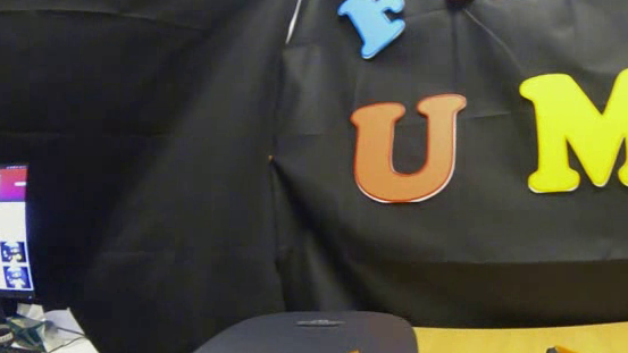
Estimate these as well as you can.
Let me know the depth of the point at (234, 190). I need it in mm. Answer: About 1020mm from the camera.
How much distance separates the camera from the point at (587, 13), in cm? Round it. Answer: Approximately 56cm.
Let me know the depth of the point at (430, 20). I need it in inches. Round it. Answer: Approximately 34in.
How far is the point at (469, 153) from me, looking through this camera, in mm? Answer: 742mm, roughly.
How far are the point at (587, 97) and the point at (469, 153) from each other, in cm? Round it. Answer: It's about 30cm.
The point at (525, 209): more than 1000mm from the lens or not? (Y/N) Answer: N
